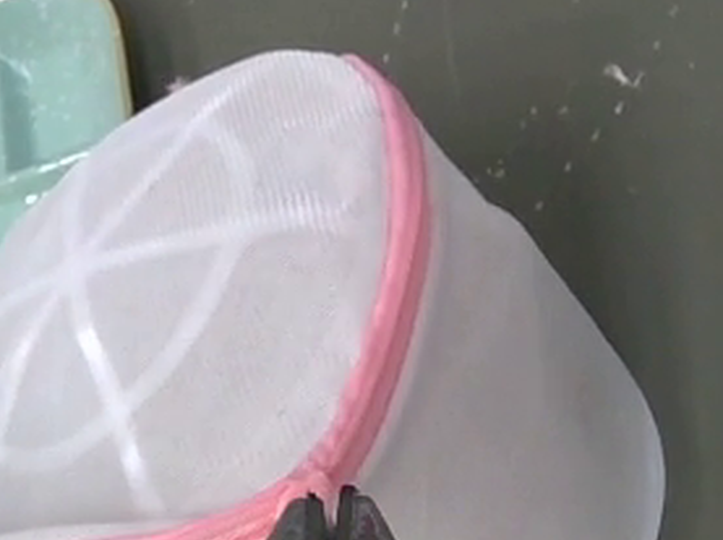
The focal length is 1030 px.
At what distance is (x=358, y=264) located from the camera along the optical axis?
0.180 meters

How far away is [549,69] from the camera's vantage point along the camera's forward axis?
1.147ft

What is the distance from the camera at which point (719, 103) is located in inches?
12.81

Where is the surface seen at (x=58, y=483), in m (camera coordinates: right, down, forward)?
(-0.060, 0.042, 0.198)

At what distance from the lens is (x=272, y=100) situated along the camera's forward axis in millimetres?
210

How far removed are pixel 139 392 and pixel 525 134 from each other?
0.635 ft

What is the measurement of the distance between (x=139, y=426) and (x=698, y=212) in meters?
0.201

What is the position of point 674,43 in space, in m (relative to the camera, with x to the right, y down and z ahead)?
(0.100, -0.072, 0.335)

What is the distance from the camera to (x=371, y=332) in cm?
17.2

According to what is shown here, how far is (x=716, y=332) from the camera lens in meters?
0.311

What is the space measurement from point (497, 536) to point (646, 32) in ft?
0.657

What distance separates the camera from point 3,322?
0.229m

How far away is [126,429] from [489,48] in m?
0.216

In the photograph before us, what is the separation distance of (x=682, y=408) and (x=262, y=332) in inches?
6.85

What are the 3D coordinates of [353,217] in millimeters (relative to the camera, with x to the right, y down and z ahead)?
(-1, -9, 185)

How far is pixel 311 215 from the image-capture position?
19.0 cm

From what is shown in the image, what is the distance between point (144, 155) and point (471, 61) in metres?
0.166

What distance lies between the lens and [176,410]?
0.619 feet
